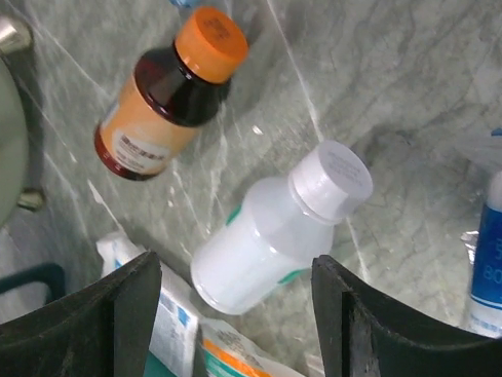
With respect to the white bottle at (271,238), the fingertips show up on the left side of the frame.
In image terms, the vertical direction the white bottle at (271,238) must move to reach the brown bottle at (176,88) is up.
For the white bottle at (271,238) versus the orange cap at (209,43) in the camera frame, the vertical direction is down.
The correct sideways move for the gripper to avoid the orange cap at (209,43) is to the right.
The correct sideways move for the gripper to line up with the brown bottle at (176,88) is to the left.
